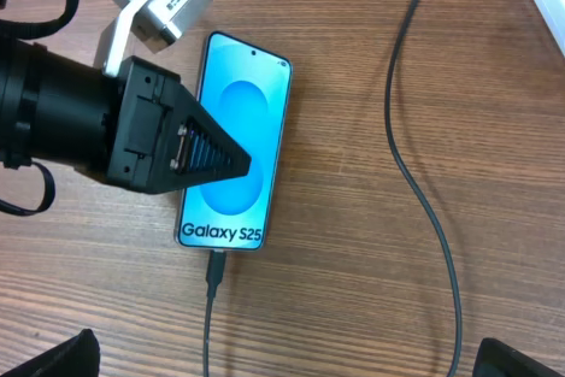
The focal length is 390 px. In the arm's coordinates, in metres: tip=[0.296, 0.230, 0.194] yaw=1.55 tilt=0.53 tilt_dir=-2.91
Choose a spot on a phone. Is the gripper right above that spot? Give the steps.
Phone: pixel (246, 77)
Where the gripper would land: (326, 282)
Error right in the picture ~ -0.053 m
Error up in the picture ~ 0.143 m
Picture right, in the arm's axes = (cos(yaw), sin(yaw)) = (cos(1.55), sin(1.55)) = (0.021, 1.000)
Picture up, in the arm's axes = (-sin(yaw), cos(yaw)) = (-1.000, 0.021)
Move = error right * picture right + error up * picture up = -0.053 * (0.021, 1.000) + 0.143 * (-1.000, 0.021) = (-0.144, -0.050) m
New position = tip + move = (0.296, 0.230) + (-0.144, -0.050) = (0.152, 0.180) m
Length of the move = sqrt((-0.144)**2 + (-0.050)**2) = 0.152 m
Lined up (within 0.02 m)? 0.152 >= 0.02, so no
